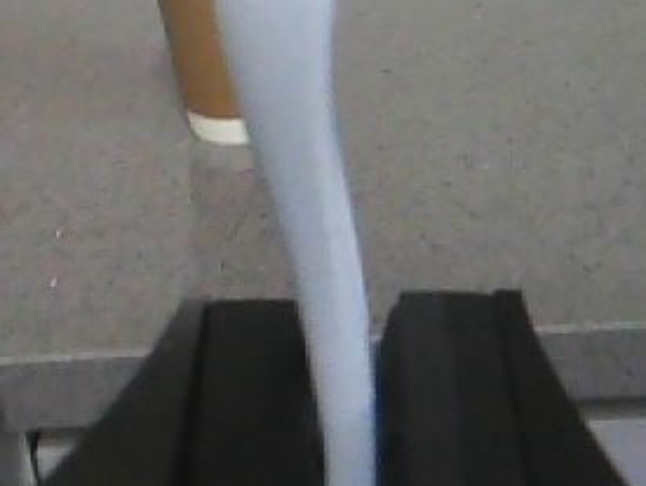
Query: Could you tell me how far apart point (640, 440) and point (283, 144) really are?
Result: It's about 49.5 centimetres.
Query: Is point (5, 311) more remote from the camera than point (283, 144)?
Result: yes
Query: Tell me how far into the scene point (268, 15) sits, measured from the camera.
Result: About 9.2 centimetres.
